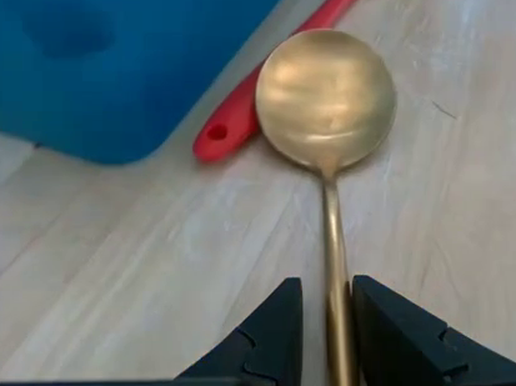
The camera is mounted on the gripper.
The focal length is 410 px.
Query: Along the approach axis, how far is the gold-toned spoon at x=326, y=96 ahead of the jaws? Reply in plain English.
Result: 49 millimeters more.
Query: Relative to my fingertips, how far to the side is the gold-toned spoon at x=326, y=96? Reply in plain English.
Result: 4 millimeters right to line up with the gold-toned spoon at x=326, y=96.
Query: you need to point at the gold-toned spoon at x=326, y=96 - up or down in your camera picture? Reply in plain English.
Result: Should be up.
